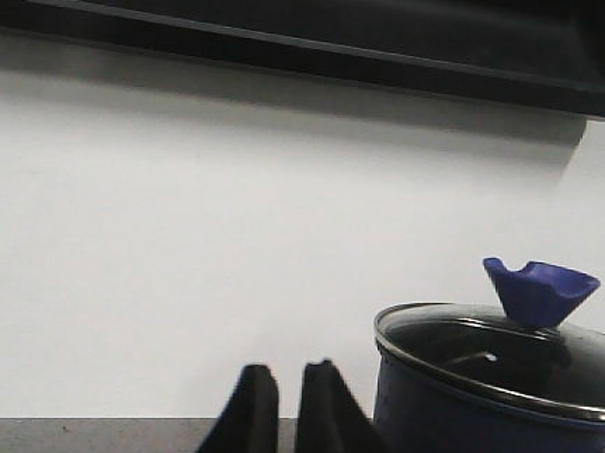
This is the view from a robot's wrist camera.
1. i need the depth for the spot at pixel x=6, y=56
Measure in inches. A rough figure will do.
20 inches
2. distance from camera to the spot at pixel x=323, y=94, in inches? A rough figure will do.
24 inches
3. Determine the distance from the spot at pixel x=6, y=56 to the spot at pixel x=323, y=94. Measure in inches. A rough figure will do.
10 inches
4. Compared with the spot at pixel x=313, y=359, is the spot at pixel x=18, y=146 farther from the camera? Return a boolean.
False
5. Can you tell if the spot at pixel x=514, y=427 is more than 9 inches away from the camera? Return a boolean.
True
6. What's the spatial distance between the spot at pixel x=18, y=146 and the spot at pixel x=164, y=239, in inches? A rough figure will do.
5 inches
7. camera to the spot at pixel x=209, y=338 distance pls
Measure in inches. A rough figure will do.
24 inches
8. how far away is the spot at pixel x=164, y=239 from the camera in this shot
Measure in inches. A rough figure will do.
23 inches
